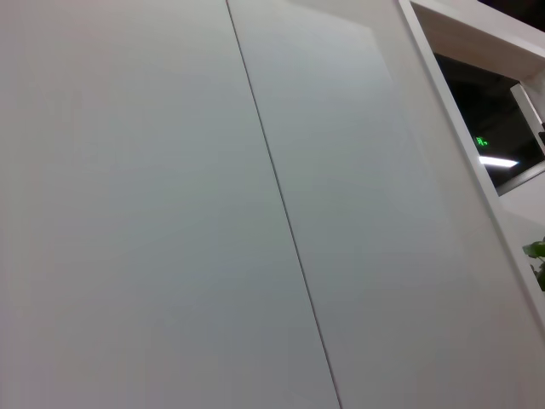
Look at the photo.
Query: How far does the camera sit from point (34, 57)?
Result: Around 638mm
Query: Tell me if point (310, 348) is nearer to the camera than 1500mm.
Result: Yes
Query: how far between the wall panel at (169, 205) and point (73, 61)
Result: Around 222mm
Query: Please report the distance between the lens and point (56, 282).
Result: Around 551mm
Query: Please report the distance between the lens and point (124, 259).
Result: Around 604mm
Query: What is the depth value of the wall panel at (169, 205)?
Result: Around 667mm
Query: which of point (336, 223) and point (73, 61) does the camera see from farther away
Result: Point (336, 223)
